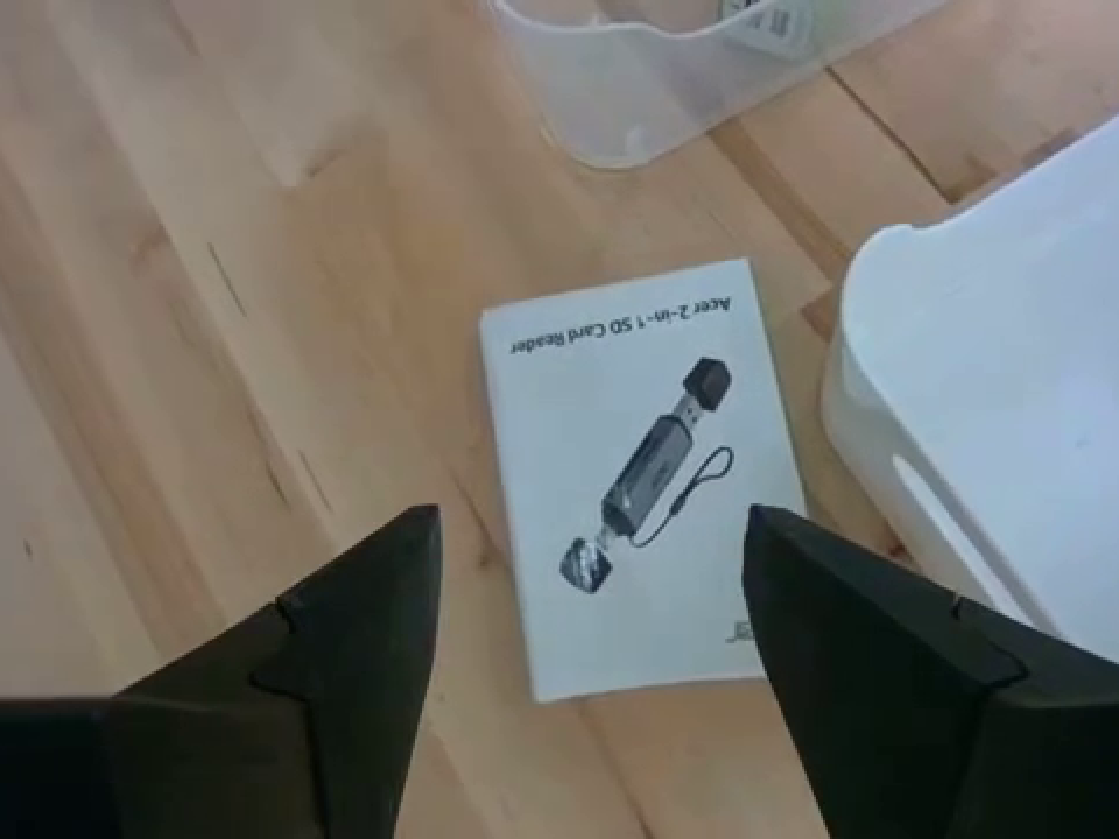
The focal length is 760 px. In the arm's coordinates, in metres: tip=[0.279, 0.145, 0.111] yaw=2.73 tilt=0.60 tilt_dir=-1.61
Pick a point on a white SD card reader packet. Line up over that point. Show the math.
White SD card reader packet: at (644, 474)
Spot straight below the gripper: (665, 562)
Error right in the picture: about -0.005 m
Error up in the picture: about 0.025 m
Picture right, in the arm's axes = (cos(yaw), sin(yaw)) = (cos(2.73), sin(2.73)) = (-0.916, 0.400)
Picture up, in the arm's axes = (-sin(yaw), cos(yaw)) = (-0.400, -0.916)
Move = error right * picture right + error up * picture up = -0.005 * (-0.916, 0.400) + 0.025 * (-0.400, -0.916) = (-0.005, -0.025) m
Goal = tip + move = (0.279, 0.145) + (-0.005, -0.025) = (0.274, 0.120) m
Distance to move = sqrt((-0.005)^2 + (-0.025)^2) = 0.025 m
Lined up before moving (within 0.02 m)? 0.025 >= 0.02, so no
